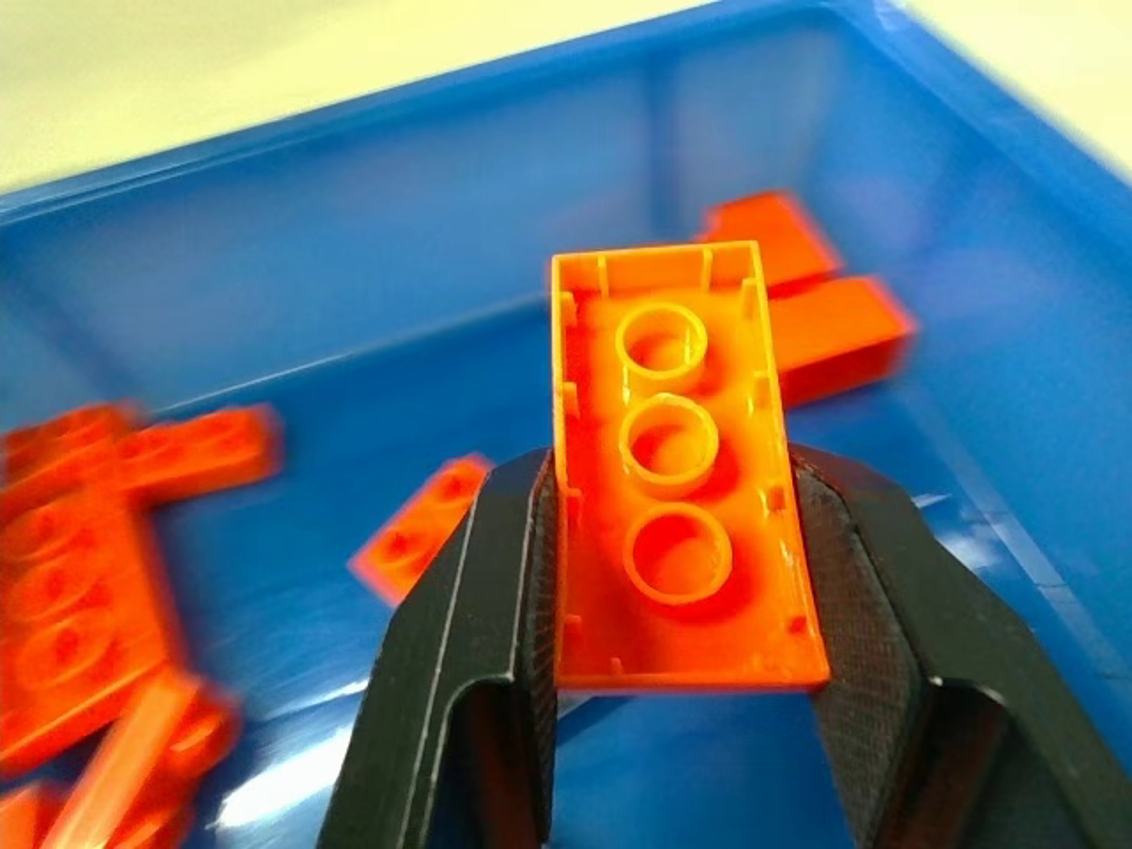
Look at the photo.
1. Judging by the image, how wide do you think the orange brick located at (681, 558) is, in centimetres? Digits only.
2.9
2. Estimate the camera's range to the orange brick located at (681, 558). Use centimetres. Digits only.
8.6
